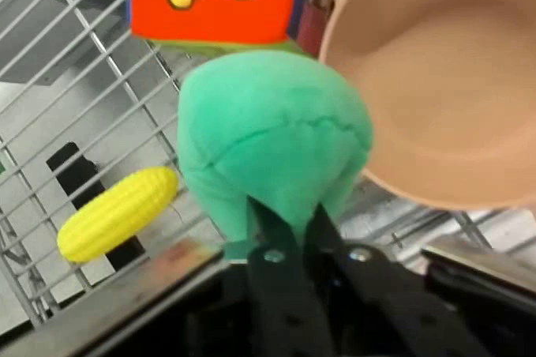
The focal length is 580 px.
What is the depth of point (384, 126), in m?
0.258
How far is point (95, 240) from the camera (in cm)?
34.7
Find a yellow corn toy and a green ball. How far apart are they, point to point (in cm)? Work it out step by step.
Yellow corn toy: pixel (106, 222), depth ≈ 34.2 cm
Green ball: pixel (274, 123), depth ≈ 15.0 cm
Gap in the image plane ≈ 8.2 cm
Depth gap = 34.2 − 15.0 = 19.2 cm
Straight-line distance = √(gap in the image plane² + depth gap²) = √(8.2² + 19.2²) = 20.9 cm
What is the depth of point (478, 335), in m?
0.115
